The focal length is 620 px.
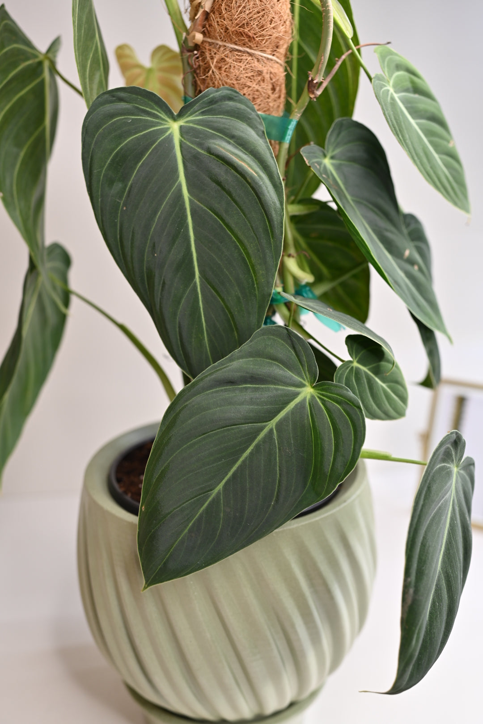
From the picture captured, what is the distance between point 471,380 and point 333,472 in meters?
0.83

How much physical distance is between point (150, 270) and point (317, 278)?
17.2 inches

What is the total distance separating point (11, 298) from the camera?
4.06 ft

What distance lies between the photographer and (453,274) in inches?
56.5

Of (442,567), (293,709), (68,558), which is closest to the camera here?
(442,567)

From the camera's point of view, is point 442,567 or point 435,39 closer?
point 442,567

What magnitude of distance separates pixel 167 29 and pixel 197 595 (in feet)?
3.35

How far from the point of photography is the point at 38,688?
3.01ft

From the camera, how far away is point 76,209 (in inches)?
48.0

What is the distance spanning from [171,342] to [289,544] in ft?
0.86

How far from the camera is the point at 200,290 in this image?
1.73 feet

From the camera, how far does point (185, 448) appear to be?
0.52 m

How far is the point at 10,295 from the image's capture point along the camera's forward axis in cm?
124

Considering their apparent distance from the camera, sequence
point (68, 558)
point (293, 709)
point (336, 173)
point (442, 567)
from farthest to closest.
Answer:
point (68, 558), point (293, 709), point (336, 173), point (442, 567)

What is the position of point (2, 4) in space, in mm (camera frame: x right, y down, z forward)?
(-276, -414, 716)

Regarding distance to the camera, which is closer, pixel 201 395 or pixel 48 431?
pixel 201 395

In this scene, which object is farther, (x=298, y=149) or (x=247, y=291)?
(x=298, y=149)

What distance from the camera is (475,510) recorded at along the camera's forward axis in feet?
4.15

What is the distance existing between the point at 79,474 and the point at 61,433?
0.12 meters

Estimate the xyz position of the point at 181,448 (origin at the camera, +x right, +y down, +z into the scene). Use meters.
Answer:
(-0.05, 0.07, 0.52)

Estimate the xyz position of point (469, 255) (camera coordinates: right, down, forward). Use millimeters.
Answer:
(522, -244, 1416)

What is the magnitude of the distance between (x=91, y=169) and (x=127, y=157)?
1.3 inches

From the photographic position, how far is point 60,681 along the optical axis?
94 centimetres
